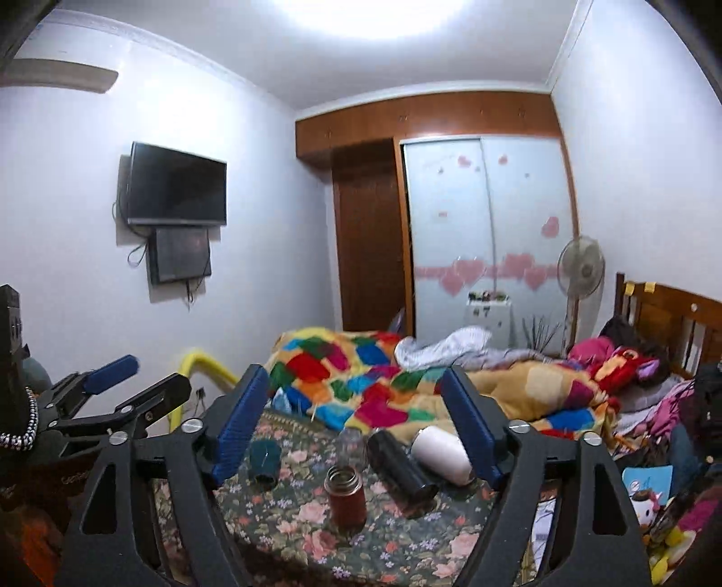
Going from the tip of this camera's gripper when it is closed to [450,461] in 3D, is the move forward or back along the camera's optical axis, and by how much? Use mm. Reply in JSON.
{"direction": "forward", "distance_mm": 291}

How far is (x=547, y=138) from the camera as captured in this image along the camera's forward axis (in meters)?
1.690

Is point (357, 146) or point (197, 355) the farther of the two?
point (357, 146)

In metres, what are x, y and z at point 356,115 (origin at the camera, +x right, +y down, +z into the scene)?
(0.049, -1.763, 2.280)

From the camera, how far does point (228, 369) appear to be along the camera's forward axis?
5.750 feet

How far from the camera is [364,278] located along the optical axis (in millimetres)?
3216

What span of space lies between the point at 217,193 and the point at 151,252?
0.604 meters

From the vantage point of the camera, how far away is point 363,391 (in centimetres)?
102.7

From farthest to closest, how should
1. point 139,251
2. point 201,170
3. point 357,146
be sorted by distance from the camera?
point 357,146 > point 201,170 > point 139,251

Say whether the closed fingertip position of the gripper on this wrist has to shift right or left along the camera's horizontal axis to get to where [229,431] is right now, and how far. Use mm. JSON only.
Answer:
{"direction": "left", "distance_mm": 37}

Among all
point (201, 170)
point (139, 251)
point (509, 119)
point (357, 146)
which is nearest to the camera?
point (139, 251)

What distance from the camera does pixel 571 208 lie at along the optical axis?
173.8 cm

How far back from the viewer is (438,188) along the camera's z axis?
7.171 ft

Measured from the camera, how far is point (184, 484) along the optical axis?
0.154ft

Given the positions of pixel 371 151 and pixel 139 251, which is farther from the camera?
pixel 371 151

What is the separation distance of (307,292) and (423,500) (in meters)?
2.562

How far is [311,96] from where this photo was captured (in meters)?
2.144

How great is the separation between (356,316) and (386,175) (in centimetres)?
169.0

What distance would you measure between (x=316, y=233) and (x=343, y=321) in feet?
3.647

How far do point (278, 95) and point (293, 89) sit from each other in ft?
0.530

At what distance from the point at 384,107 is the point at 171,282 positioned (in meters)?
2.310

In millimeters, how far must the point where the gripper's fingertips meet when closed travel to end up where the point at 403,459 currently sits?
432

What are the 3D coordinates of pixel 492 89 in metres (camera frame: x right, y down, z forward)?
(1.282, -1.901, 1.760)

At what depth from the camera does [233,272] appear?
184.5 centimetres

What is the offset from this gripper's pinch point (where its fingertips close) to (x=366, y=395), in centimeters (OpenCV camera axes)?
(5.4, 31.7, 84.8)

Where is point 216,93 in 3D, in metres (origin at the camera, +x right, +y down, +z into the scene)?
(-0.990, -1.508, 1.455)

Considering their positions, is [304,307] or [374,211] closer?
[304,307]
